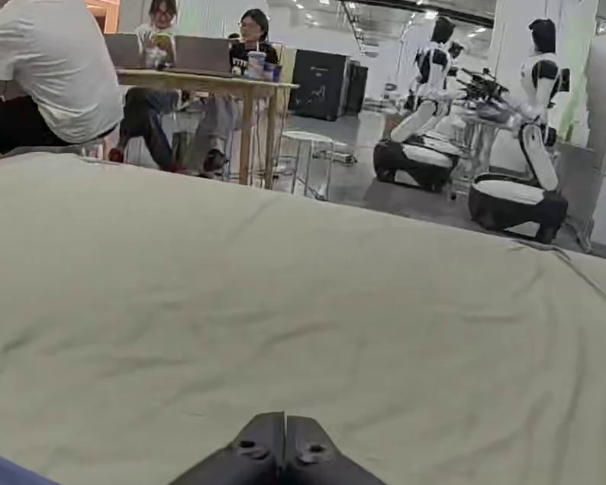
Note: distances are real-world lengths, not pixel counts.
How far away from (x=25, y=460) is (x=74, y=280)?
12.65 inches

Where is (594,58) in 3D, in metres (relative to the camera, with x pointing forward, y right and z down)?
(2.964, 2.507, -1.546)

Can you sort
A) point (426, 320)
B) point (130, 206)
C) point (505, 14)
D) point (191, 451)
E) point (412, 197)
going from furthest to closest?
point (505, 14) → point (412, 197) → point (130, 206) → point (426, 320) → point (191, 451)

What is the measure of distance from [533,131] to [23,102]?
118.16 inches

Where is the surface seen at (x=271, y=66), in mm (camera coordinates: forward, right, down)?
(2291, -174, -984)

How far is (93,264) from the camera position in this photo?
2.007 feet

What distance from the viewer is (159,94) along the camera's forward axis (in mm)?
2634

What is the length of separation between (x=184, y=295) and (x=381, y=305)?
0.944 ft

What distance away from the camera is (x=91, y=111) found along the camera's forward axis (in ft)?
4.924

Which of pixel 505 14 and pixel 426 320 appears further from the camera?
pixel 505 14

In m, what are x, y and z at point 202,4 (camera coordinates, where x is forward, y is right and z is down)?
(7.240, -1.879, -4.478)

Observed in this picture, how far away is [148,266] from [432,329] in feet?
1.407

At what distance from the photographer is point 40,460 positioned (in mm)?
280

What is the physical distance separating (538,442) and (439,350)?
0.185 meters

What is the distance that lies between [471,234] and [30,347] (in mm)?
981

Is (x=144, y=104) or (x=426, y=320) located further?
(x=144, y=104)

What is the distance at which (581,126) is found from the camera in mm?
2992

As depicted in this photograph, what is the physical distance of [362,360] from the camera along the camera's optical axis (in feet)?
1.643

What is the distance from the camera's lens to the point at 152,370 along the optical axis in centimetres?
42.0

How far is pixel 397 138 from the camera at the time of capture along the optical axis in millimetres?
3753

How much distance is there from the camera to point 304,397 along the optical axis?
0.425 metres

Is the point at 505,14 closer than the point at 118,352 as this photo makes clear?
No

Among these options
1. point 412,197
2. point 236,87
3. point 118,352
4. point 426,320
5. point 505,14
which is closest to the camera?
point 118,352
